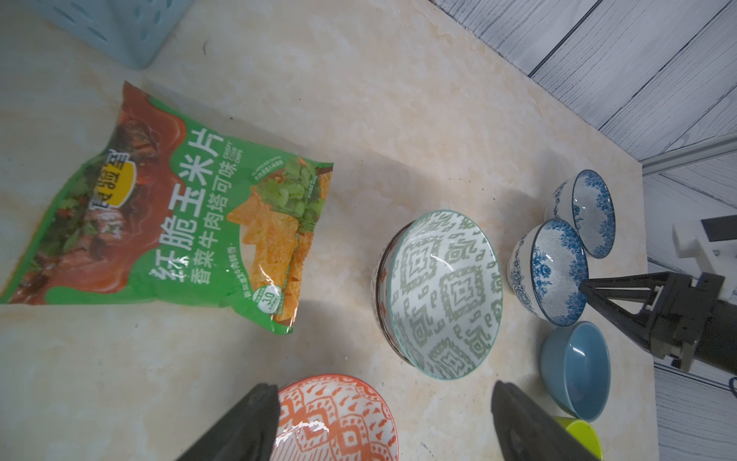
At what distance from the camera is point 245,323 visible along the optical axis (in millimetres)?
196

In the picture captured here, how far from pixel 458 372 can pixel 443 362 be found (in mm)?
12

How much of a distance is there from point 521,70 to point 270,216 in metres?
0.467

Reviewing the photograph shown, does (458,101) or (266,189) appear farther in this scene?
(458,101)

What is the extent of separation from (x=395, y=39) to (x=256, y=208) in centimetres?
25.2

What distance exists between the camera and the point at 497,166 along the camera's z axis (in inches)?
14.01

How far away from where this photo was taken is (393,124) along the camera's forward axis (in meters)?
0.280

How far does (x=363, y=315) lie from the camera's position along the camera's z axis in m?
0.241

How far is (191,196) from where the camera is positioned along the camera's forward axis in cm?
15.3

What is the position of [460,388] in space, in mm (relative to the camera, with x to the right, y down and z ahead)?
(93, 151, 285)

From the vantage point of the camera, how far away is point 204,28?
0.202 meters

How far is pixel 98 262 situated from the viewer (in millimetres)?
137

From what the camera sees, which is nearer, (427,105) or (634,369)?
(427,105)

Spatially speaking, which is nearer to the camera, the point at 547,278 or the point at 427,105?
the point at 427,105

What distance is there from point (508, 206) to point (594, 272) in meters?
0.237

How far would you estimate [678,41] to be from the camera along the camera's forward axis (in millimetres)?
370

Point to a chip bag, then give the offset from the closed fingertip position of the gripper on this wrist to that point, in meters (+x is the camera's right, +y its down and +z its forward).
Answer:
(171,227), offset (-0.118, -0.058, 0.053)

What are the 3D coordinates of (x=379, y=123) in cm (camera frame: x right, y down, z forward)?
(0.4, -11.7, 27.2)
